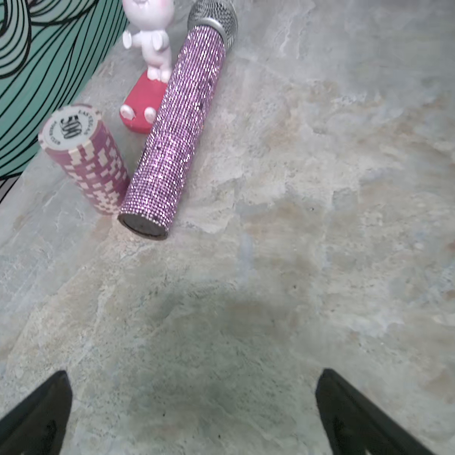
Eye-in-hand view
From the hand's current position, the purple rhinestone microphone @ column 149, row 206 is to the left.
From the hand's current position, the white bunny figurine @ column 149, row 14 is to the left.
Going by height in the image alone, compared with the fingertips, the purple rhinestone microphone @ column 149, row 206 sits higher.
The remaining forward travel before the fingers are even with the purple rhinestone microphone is 3.8in.
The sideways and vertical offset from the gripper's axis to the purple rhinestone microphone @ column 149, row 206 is 1.2in to the left and 1.0in up.
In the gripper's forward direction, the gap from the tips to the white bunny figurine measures 8.3in.
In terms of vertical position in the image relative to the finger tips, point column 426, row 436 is further down.
